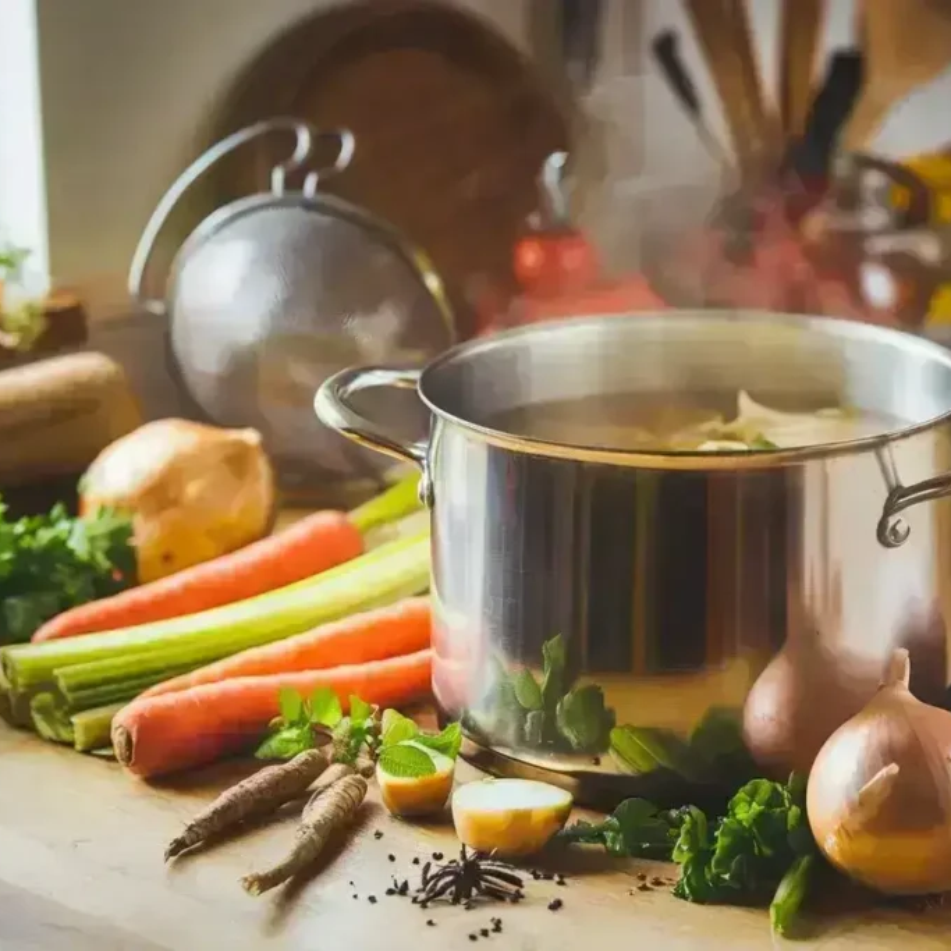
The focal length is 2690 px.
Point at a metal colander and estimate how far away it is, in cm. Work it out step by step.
Pixel: (291, 308)
Edge pixels: (234, 134), (351, 490)
Apparent span = sqrt((351 - 234)^2 + (490 - 134)^2) = 375 px
Actual span ≈ 20.8 cm
Distance = focal length * actual span / apparent span = 2690 * 20.8 / 375 = 149.2 cm
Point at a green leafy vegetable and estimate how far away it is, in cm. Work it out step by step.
Pixel: (721, 847)
Edge pixels: (560, 833), (816, 858)
Apparent span = sqrt((816 - 560)^2 + (858 - 833)^2) = 257 px
Actual span ≈ 9.8 cm
Distance = focal length * actual span / apparent span = 2690 * 9.8 / 257 = 102.6 cm
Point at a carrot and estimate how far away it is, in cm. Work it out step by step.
Pixel: (219, 579)
Edge pixels: (34, 639), (358, 533)
Apparent span = sqrt((358 - 34)^2 + (639 - 533)^2) = 341 px
Actual span ≈ 16.5 cm
Distance = focal length * actual span / apparent span = 2690 * 16.5 / 341 = 130.2 cm
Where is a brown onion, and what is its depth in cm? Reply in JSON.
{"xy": [911, 795], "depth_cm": 99.5}
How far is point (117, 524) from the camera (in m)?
1.305
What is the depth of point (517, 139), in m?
1.724
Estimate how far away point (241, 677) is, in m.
1.184
